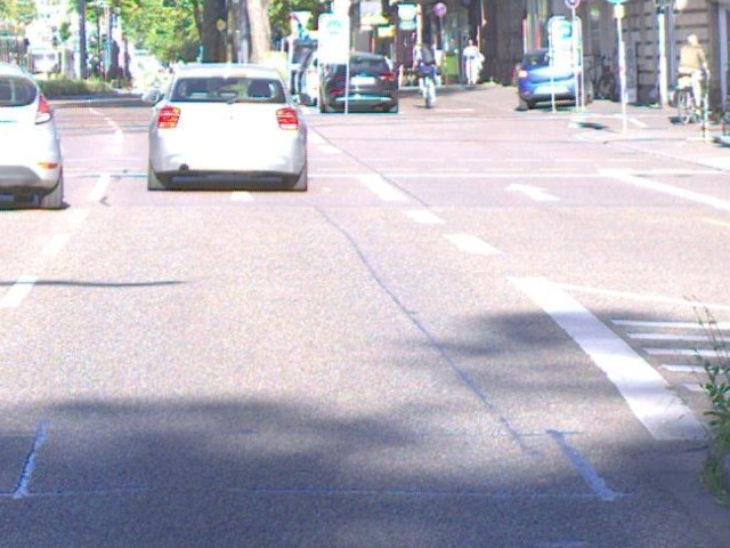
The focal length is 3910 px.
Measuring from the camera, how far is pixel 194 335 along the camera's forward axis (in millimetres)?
20633

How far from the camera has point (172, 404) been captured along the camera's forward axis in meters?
16.6

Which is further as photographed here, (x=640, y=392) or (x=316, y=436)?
(x=640, y=392)

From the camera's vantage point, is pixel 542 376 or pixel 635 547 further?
pixel 542 376

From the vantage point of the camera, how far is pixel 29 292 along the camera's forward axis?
78.6ft

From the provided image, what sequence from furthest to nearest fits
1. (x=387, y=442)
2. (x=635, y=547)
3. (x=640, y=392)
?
1. (x=640, y=392)
2. (x=387, y=442)
3. (x=635, y=547)

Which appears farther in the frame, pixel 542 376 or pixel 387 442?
pixel 542 376

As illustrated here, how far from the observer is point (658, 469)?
14.2 meters

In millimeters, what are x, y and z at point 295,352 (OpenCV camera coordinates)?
(-338, 378, 19228)

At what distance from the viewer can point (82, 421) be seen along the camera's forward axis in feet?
52.3

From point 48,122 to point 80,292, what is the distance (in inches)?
519

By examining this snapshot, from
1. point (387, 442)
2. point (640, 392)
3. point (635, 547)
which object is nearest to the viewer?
point (635, 547)

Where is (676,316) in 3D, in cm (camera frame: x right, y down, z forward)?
(173, 24, 2175)

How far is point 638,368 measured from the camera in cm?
1848

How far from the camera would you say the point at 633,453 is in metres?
14.8

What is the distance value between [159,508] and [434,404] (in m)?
3.99

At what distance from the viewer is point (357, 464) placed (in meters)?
14.4

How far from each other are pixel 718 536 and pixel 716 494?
113 centimetres

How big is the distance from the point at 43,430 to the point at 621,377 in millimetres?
3518

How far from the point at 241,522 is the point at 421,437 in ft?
9.20

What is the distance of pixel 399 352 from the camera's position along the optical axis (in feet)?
63.1

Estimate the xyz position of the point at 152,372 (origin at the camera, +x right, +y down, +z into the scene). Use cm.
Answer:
(-99, 46, 1831)

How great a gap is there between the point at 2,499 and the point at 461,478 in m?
1.74
